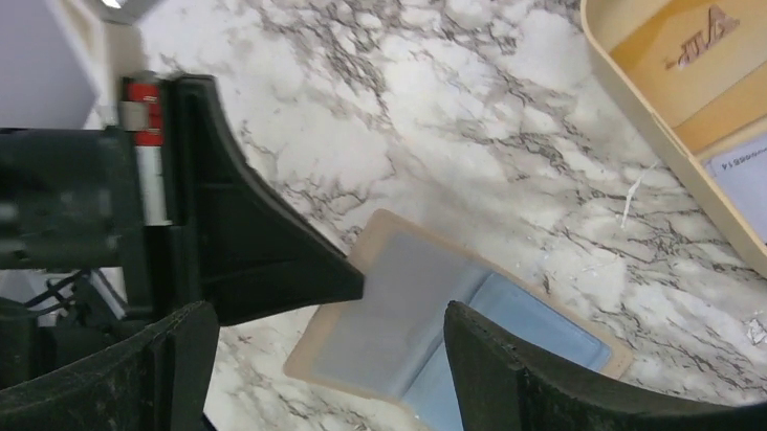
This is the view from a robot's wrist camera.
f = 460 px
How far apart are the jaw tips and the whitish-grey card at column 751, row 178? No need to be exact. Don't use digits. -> two hundred three millimetres
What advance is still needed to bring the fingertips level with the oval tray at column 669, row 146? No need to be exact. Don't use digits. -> eighty-eight millimetres
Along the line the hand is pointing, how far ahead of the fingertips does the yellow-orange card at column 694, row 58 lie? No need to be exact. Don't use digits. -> one hundred thirty-four millimetres
